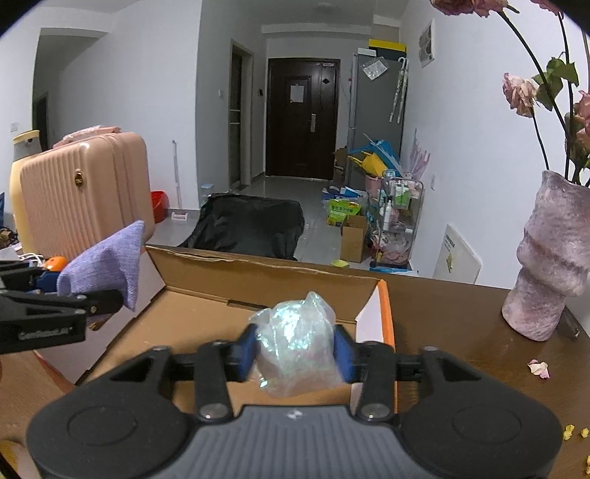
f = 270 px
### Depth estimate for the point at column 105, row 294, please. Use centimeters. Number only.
16.8

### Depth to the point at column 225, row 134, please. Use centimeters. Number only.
298.6

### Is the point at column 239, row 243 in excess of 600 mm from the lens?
Yes

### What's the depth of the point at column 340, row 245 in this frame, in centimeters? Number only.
235.7

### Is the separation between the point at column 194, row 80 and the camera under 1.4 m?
No

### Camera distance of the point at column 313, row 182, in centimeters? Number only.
435.0

